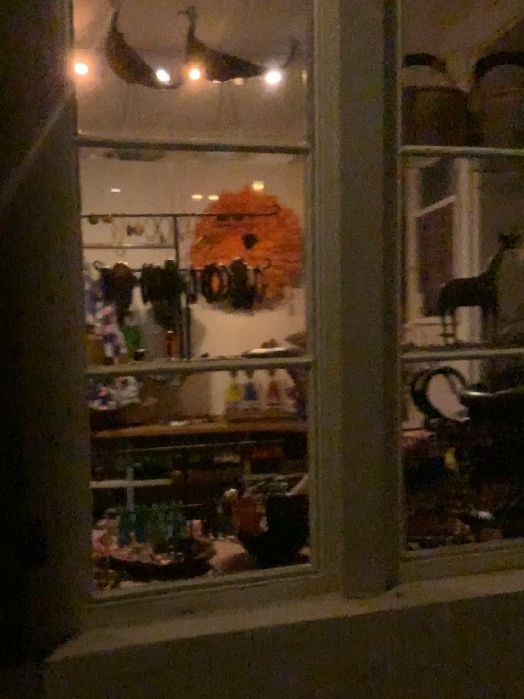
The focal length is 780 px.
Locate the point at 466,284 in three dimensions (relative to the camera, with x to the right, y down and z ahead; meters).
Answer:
(0.52, -0.17, 2.01)

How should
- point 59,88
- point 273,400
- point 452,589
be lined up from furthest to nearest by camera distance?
point 273,400, point 452,589, point 59,88

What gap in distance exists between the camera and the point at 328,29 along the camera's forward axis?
5.64 ft

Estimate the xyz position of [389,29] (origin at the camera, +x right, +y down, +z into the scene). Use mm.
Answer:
(287, -717, 1766)

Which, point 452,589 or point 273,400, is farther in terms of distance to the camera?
point 273,400

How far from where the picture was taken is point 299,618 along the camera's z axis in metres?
1.67

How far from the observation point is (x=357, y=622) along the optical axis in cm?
170

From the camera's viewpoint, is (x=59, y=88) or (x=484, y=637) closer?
(x=59, y=88)

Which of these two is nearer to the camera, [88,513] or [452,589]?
[88,513]

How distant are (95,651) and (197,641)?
206 millimetres

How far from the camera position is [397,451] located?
6.05 feet

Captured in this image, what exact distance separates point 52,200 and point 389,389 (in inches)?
33.4

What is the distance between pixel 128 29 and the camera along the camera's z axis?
2974 millimetres

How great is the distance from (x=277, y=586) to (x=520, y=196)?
1.84 meters

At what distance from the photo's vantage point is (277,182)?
15.4 ft

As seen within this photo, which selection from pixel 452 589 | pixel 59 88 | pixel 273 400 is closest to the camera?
pixel 59 88

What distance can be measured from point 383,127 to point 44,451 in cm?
100

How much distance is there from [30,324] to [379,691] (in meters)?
1.09

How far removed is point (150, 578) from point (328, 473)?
1.51 feet

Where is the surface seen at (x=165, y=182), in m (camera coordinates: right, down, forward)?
(-0.58, -0.99, 4.62)

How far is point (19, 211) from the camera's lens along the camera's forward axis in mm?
1439

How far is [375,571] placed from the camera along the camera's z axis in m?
1.77

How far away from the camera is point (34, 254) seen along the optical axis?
147 cm
